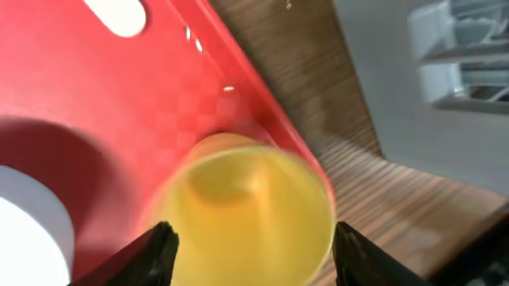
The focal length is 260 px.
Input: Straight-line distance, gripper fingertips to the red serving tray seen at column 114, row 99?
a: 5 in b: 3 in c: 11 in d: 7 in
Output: a
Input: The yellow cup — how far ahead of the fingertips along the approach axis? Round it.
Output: 2 in
